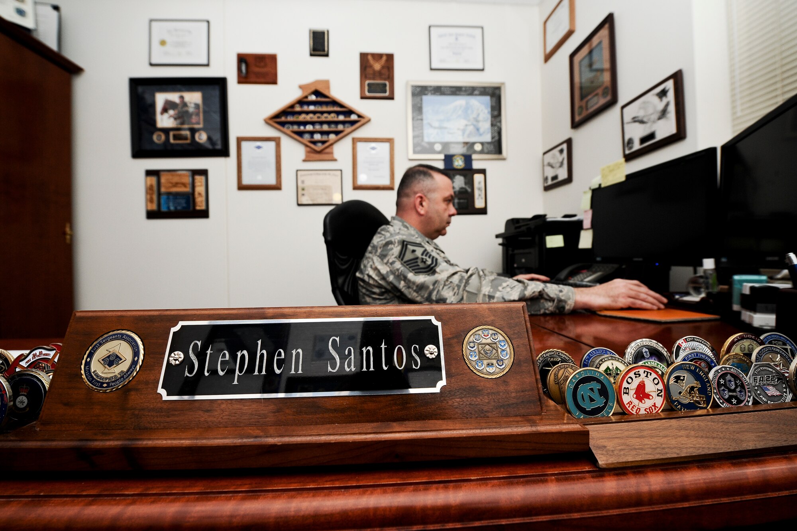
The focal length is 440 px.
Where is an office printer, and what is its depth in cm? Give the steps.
Location: (542, 245)
Edges: (501, 248), (590, 249)
Span in the image = sqrt((590 - 501)**2 + (249 - 248)**2) = 89 px
Physical span ~ 37.4 cm
Depth = focal length * physical span / span in the image = 440 * 37.4 / 89 = 184.9 cm
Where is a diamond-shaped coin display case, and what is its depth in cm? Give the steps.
Location: (317, 120)
Edges: (264, 118), (370, 120)
Span in the image = sqrt((370 - 264)**2 + (120 - 118)**2) = 106 px
Physical span ~ 55.0 cm
Depth = focal length * physical span / span in the image = 440 * 55.0 / 106 = 228.3 cm
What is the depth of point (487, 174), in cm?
238.1
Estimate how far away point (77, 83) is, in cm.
219.7
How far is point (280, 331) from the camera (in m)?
0.56
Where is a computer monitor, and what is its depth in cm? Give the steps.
Location: (659, 213)
Edges: (592, 243), (716, 187)
Span in the image = sqrt((716 - 592)**2 + (243 - 187)**2) = 136 px
Physical span ~ 40.9 cm
Depth = focal length * physical span / span in the image = 440 * 40.9 / 136 = 132.3 cm
